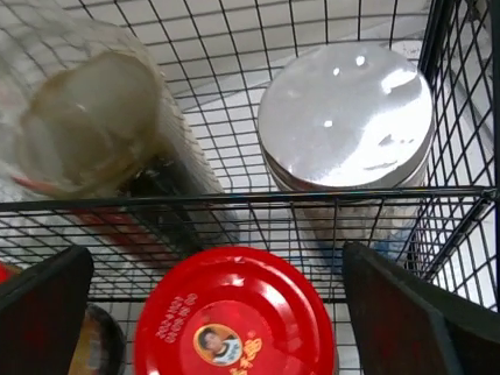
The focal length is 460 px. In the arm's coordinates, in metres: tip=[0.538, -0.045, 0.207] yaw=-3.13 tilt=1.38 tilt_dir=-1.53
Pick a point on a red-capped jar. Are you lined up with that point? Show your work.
Red-capped jar: pixel (236, 351)
Going straight down, the gripper lands at: (220, 261)
Gap right in the image ≈ 0.004 m
Gap up in the image ≈ -0.029 m
Image right, in the arm's axes = (cos(yaw), sin(yaw)) = (cos(-3.13), sin(-3.13)) = (-1.000, -0.012)
Image up, in the arm's axes = (-sin(yaw), cos(yaw)) = (0.012, -1.000)
Move = gap right * image right + gap up * image up = 0.004 * (-1.000, -0.012) + (-0.029) * (0.012, -1.000) = (-0.004, 0.029) m
New position = tip + move = (0.538, -0.045) + (-0.004, 0.029) = (0.534, -0.016) m
Distance to move = sqrt((-0.004)^2 + 0.029^2) = 0.029 m
Lined up (within 0.02 m)? 0.029 >= 0.02, so no
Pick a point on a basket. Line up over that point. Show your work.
Basket: pixel (368, 195)
Going straight down, the gripper lands at: (220, 261)
Gap right in the image ≈ 0.048 m
Gap up in the image ≈ 0.007 m
Image right, in the arm's axes = (cos(yaw), sin(yaw)) = (cos(-3.13), sin(-3.13)) = (-1.000, -0.012)
Image up, in the arm's axes = (-sin(yaw), cos(yaw)) = (0.012, -1.000)
Move = gap right * image right + gap up * image up = 0.048 * (-1.000, -0.012) + 0.007 * (0.012, -1.000) = (-0.048, -0.008) m
New position = tip + move = (0.538, -0.045) + (-0.048, -0.008) = (0.490, -0.053) m
Distance to move = sqrt((-0.048)^2 + (-0.008)^2) = 0.049 m
Lined up before the move (within 0.02 m)? 0.049 >= 0.02, so no
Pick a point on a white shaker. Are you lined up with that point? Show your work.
White shaker: pixel (345, 114)
Going straight down, the gripper lands at: (220, 261)
Gap right in the image ≈ 0.045 m
Gap up in the image ≈ 0.039 m
Image right, in the arm's axes = (cos(yaw), sin(yaw)) = (cos(-3.13), sin(-3.13)) = (-1.000, -0.012)
Image up, in the arm's axes = (-sin(yaw), cos(yaw)) = (0.012, -1.000)
Move = gap right * image right + gap up * image up = 0.045 * (-1.000, -0.012) + 0.039 * (0.012, -1.000) = (-0.045, -0.040) m
New position = tip + move = (0.538, -0.045) + (-0.045, -0.040) = (0.493, -0.085) m
Distance to move = sqrt((-0.045)^2 + (-0.040)^2) = 0.060 m
Lined up (within 0.02 m)? 0.060 >= 0.02, so no
